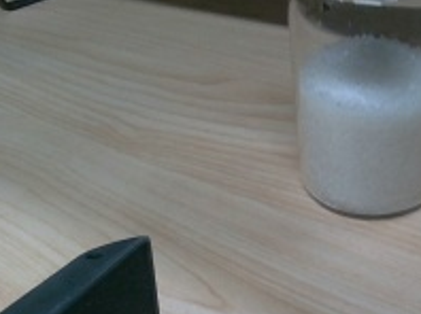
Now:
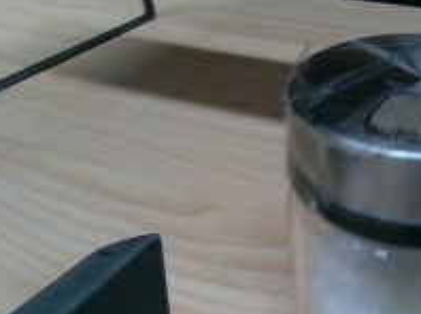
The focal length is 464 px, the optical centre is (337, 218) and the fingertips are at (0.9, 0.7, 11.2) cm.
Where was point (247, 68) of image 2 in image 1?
out of view
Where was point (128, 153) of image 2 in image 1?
[156, 44]
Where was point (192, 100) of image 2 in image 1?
[211, 11]
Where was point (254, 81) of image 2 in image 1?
out of view
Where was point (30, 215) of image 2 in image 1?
[75, 81]
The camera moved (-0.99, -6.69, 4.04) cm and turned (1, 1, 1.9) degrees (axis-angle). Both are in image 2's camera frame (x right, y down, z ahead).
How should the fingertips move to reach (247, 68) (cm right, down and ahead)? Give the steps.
Same point in image 1: out of view, so can't triangulate
Depth ≈ 33.2 cm
Right of the camera = (x - centre x) × depth / focal length = (247 - 337) × 33.2 / 464 = -6.4 cm
Down from the camera = (y - centre y) × depth / focal length = (68 - 218) × 33.2 / 464 = -10.7 cm
Offset = (right, down, depth) - fingertips = (-6.4, -10.7, 33.2) - (0.9, 0.7, 11.2) = (-7.3, -11.4, 22.0) cm
Between the fingers? no
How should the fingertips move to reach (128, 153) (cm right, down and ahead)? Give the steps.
Same point in image 1: (156, 44)
Lens distortion: small
Corrected for the turn = (156, 44) rotated by (-1, -1, -1.9) degrees = (142, 58)
Disparity in y = 58 - 153 = -95 px
Pixels from centre = 58 - 218 = -160 px
Depth = (focal length × move down - pixels from centre × move ahead) / disparity = (464 × (-6.69) - (-160) × 4.04) / (-95) = (-3104.16 - (-646.4)) / (-95) = -2457.76 / (-95) = 25.9 cm
Right of the camera = (x - centre x) × depth / focal length = (128 - 337) × 25.9 / 464 = -11.7 cm
Down from the camera = (y - centre y) × depth / focal length = (153 - 218) × 25.9 / 464 = -3.6 cm
Offset = (right, down, depth) - fingertips = (-11.7, -3.6, 25.9) - (0.9, 0.7, 11.2) = (-12.6, -4.3, 14.7) cm
Between the fingers? no
